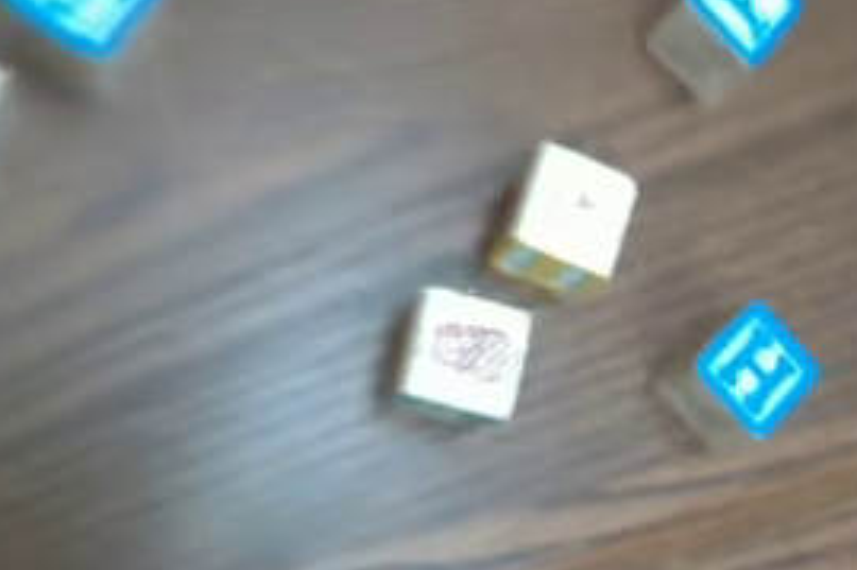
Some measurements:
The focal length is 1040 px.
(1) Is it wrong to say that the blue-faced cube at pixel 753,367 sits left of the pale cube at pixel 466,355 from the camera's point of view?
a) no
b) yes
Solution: b) yes
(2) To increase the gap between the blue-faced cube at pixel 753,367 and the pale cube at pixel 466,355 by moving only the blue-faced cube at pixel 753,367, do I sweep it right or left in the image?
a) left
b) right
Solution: b) right
